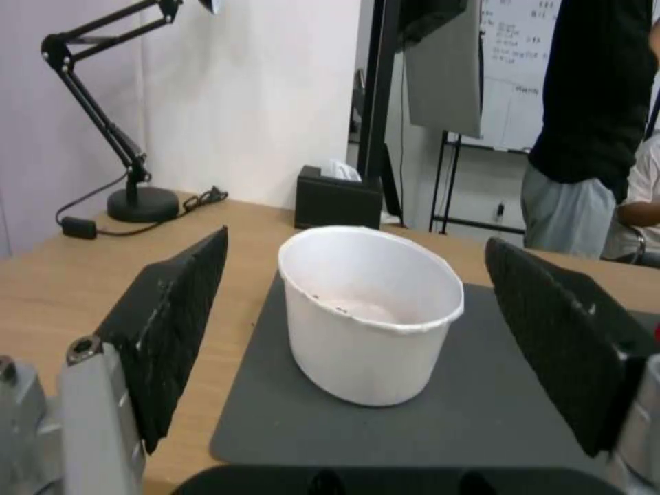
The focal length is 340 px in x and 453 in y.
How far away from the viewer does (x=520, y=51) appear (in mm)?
2498

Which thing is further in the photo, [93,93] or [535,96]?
[535,96]

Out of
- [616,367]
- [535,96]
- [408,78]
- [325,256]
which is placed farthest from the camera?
[535,96]

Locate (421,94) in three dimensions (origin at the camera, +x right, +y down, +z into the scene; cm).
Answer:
(52.4, -65.9, 190.4)

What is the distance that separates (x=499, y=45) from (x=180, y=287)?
117.08 inches

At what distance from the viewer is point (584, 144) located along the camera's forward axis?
1111 mm

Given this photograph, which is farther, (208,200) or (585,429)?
(208,200)

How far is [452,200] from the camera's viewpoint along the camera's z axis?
9.523ft

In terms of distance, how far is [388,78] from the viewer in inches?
36.02

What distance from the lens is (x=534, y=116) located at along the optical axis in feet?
8.562

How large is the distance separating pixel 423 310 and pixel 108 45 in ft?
2.292

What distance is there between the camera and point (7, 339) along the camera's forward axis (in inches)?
14.91

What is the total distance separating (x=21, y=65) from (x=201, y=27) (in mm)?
430

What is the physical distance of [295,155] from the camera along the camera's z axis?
0.843 metres

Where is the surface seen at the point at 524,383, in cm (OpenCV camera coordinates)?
(24.4, 12.8, 41.4)

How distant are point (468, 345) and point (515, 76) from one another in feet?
8.697

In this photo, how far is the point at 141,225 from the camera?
66.7 centimetres

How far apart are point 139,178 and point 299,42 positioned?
42.4 centimetres

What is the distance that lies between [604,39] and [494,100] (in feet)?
5.497

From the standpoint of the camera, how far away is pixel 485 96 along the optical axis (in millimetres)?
2588

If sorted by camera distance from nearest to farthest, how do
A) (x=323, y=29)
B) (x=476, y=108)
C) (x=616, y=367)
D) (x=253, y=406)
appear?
(x=616, y=367) → (x=253, y=406) → (x=323, y=29) → (x=476, y=108)

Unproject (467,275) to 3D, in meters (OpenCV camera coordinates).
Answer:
(0.274, 0.040, 0.660)

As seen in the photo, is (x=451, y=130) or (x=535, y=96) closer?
(x=451, y=130)
